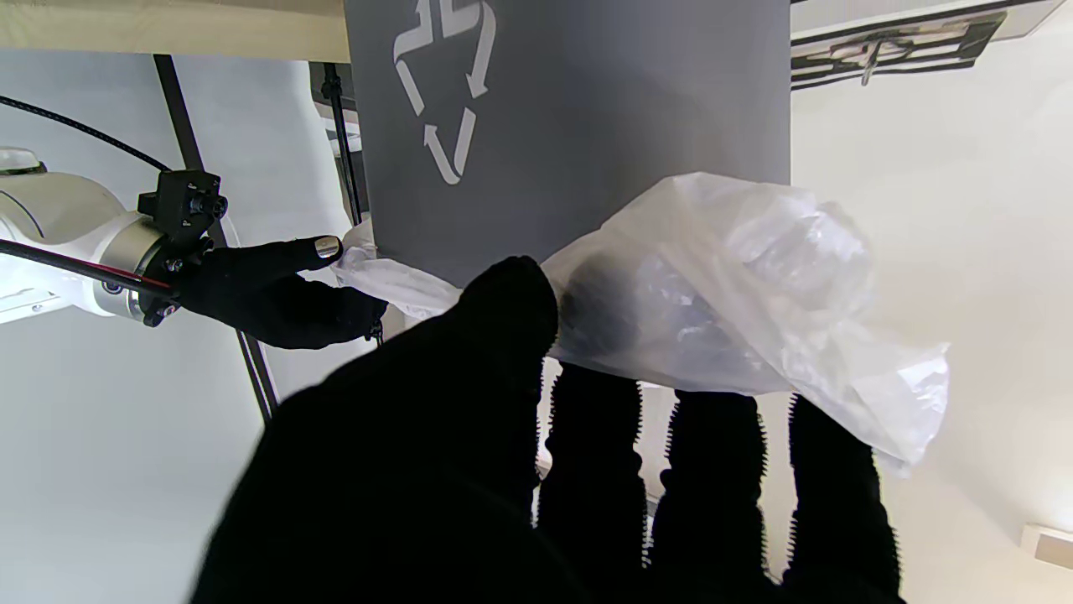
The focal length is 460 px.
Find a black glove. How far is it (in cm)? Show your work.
Position in the image: (299, 313)
Edge pixels: (274, 242), (286, 348)
Size in the image = sqrt((286 - 274)^2 + (348 - 242)^2) = 107 px
Physical size ≈ 7.5 cm
Depth = focal length * physical size / size in the image = 460 * 7.5 / 107 = 32.2 cm
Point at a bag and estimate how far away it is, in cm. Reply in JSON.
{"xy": [713, 288], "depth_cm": 10.5}
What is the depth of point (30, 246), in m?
0.296
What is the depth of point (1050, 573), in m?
0.339
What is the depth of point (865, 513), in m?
0.101
